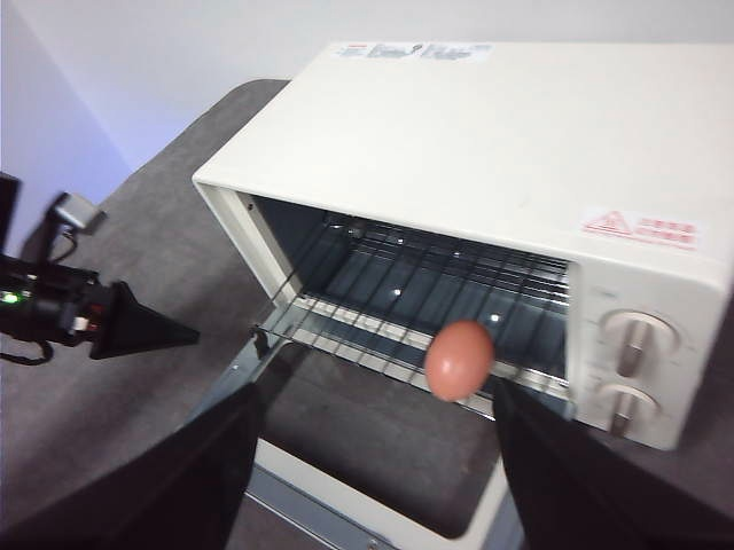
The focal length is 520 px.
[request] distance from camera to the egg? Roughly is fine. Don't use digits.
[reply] Fourteen inches
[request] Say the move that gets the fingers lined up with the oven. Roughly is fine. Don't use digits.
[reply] Right by four inches, then up by zero inches
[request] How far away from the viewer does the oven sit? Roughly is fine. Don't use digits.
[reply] Eleven inches
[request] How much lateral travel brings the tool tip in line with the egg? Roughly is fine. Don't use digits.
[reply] Right by two inches
